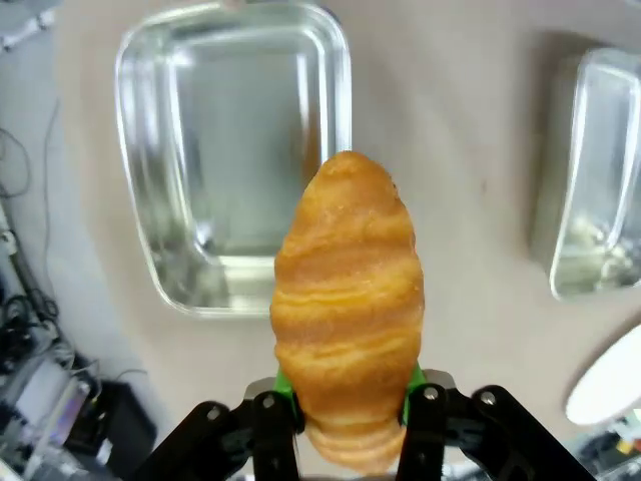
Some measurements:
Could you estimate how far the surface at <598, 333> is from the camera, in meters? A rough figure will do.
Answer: 0.32 m
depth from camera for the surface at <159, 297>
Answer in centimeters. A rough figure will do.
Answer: 30 cm
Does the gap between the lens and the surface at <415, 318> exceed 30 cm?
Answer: Nope
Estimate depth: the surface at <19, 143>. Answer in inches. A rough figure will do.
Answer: 42 in
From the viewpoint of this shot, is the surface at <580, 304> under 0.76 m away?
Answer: Yep
